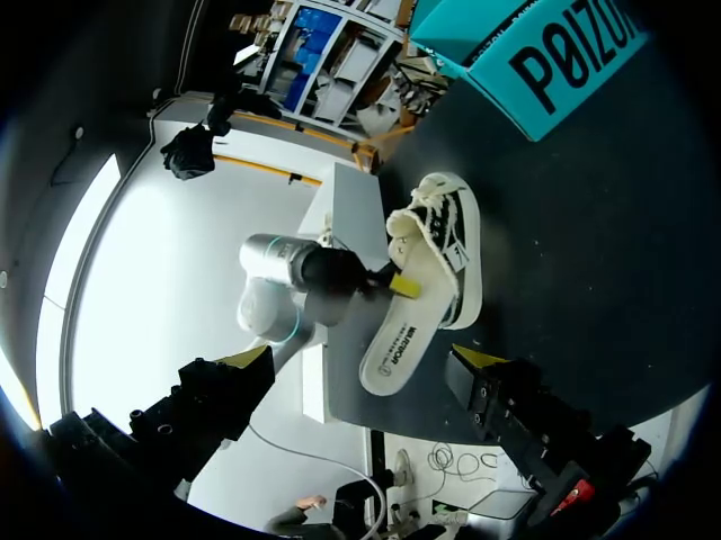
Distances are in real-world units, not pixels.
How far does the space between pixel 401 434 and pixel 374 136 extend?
264.0 centimetres

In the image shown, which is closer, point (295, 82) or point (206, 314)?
point (206, 314)

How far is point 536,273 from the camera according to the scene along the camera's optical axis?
0.748 feet

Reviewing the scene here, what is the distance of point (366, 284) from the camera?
0.35m

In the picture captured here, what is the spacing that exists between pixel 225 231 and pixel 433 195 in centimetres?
176.3

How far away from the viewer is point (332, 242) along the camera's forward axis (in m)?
0.47

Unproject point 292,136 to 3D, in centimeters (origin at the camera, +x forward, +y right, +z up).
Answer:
(201.8, -68.4, 128.9)

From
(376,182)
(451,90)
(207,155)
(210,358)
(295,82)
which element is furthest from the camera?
(295,82)

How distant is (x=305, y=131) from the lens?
1825 mm

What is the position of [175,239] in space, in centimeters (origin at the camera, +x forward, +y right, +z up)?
(139.9, -142.7, 21.8)

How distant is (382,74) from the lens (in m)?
1.94

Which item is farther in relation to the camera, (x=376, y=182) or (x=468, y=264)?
(x=376, y=182)

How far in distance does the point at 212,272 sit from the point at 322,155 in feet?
4.96

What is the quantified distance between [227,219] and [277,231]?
0.44 metres

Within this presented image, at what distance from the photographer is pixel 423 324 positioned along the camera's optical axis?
0.28 metres

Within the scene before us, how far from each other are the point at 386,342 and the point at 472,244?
0.18 m

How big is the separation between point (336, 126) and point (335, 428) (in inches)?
109.04

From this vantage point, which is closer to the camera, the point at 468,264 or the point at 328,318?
the point at 468,264

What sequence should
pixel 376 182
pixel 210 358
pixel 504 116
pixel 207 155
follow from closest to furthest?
pixel 504 116 < pixel 376 182 < pixel 207 155 < pixel 210 358

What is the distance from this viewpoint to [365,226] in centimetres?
54.4

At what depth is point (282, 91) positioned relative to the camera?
2.04 metres

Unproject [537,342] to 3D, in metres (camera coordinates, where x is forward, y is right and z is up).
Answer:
(0.208, 0.202, -0.086)

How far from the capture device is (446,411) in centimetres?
30.0
